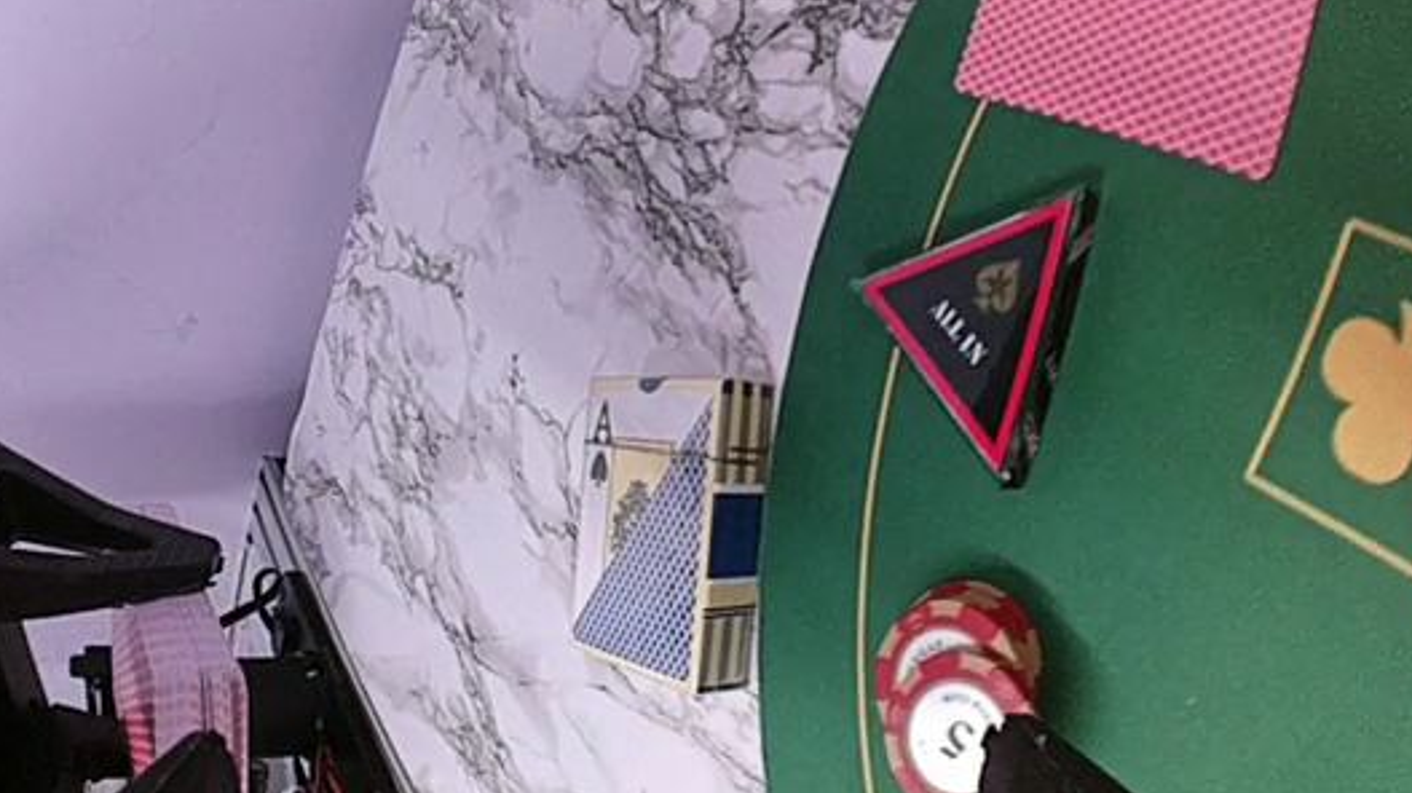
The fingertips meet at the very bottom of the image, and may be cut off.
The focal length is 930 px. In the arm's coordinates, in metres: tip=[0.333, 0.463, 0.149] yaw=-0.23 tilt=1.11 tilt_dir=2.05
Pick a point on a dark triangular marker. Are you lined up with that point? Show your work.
Dark triangular marker: pixel (981, 309)
Where the gripper would land if lowered straight down: (1101, 665)
Error right in the image ≈ -0.016 m
Error up in the image ≈ 0.082 m
Image right, in the arm's axes = (cos(yaw), sin(yaw)) = (cos(-0.23), sin(-0.23)) = (0.974, -0.228)
Image up, in the arm's axes = (-sin(yaw), cos(yaw)) = (0.228, 0.974)
Move = error right × image right + error up × image up = -0.016 × (0.974, -0.228) + 0.082 × (0.228, 0.974) = (0.003, 0.084) m
New position = tip + move = (0.333, 0.463) + (0.003, 0.084) = (0.336, 0.547) m
Length of the move = √(0.003² + 0.084²) = 0.084 m
Lined up (within 0.02 m)? 0.084 ≥ 0.02, so no
